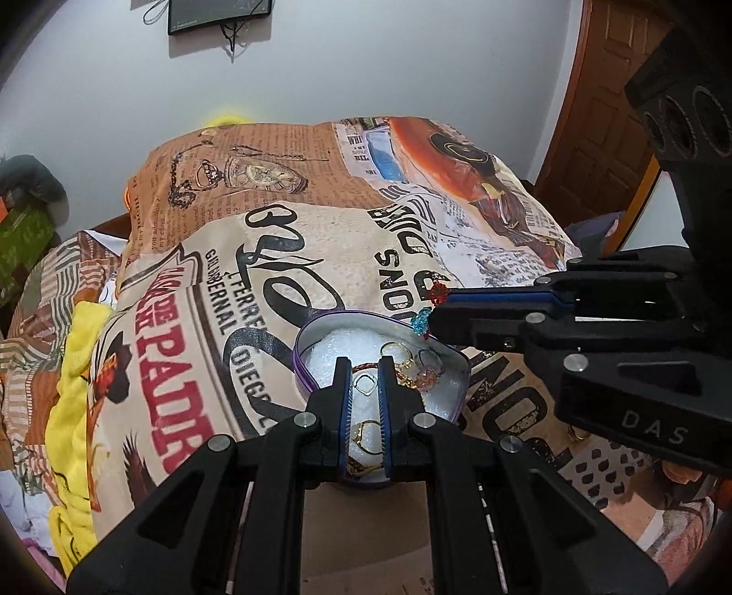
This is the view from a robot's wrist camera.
- Estimate depth: pixel (548, 143).
A. 73.4 centimeters
B. 683.2 centimeters
C. 154.4 centimeters
D. 324.8 centimeters
- C. 154.4 centimeters
- At what distance from the camera does pixel (438, 453) appear?
A. 1.4 centimeters
B. 2.3 centimeters
C. 6.4 centimeters
D. 3.9 centimeters
- C. 6.4 centimeters
- Which is nearest the camera out of pixel (514, 304) and pixel (499, 209)?
A. pixel (499, 209)
B. pixel (514, 304)
- B. pixel (514, 304)
- How much distance separates the camera from pixel (387, 494)?
A. 12.3 centimeters
B. 6.7 centimeters
C. 3.6 centimeters
D. 2.0 centimeters
- A. 12.3 centimeters
- Depth of pixel (374, 317) from the viewer?
A. 31.6 centimeters
B. 17.2 centimeters
- B. 17.2 centimeters
- Next, the distance between pixel (387, 494) and pixel (514, 304).
A. 11.6 centimeters
B. 23.6 centimeters
- A. 11.6 centimeters
